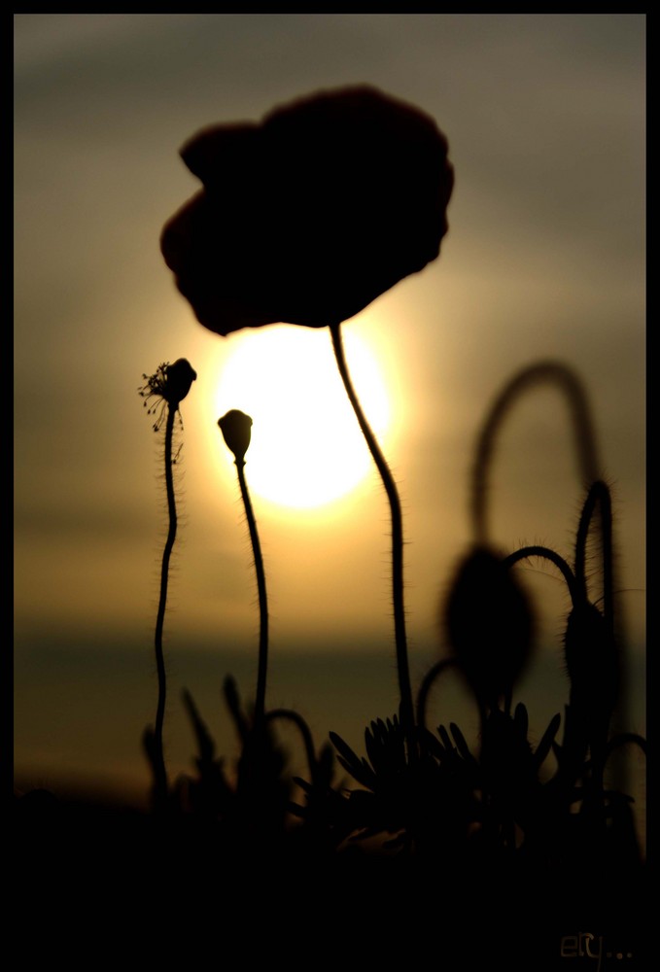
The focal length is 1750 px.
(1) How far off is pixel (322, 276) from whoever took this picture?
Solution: 18 inches.
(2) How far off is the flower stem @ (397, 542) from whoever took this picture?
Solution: 16 inches.
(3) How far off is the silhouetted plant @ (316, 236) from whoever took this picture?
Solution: 17 inches.
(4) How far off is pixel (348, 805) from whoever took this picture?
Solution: 15 inches.
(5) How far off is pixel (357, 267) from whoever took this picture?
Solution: 17 inches.
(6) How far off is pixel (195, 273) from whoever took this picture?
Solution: 18 inches.
